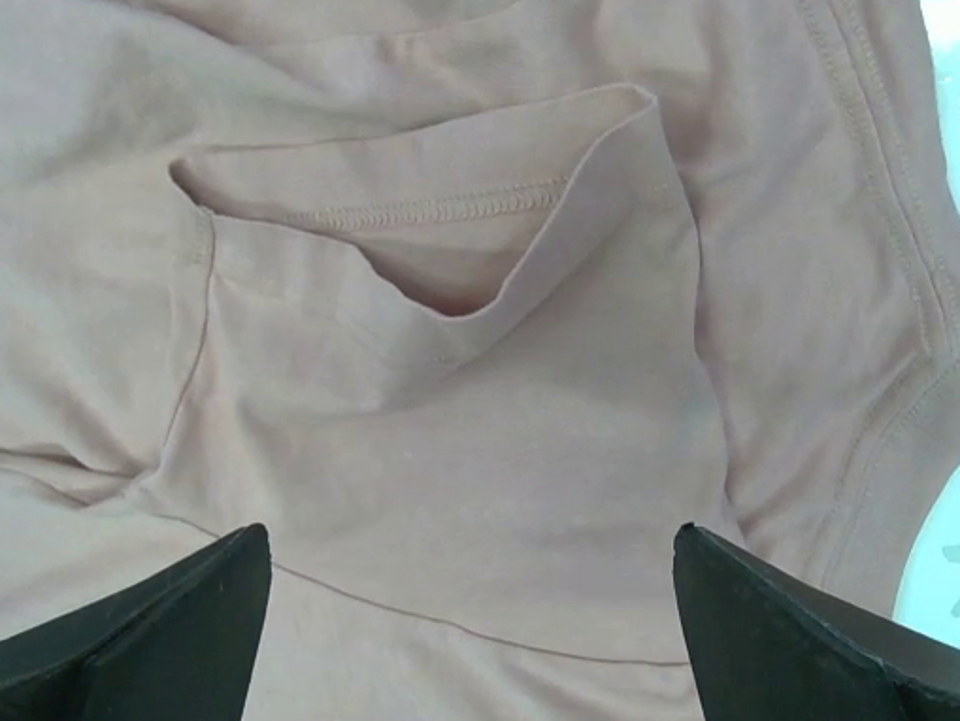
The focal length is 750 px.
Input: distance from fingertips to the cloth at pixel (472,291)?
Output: About 10.0 centimetres.
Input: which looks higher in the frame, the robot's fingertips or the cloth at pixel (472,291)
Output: The cloth at pixel (472,291).
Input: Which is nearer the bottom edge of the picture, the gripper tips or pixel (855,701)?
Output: Pixel (855,701).
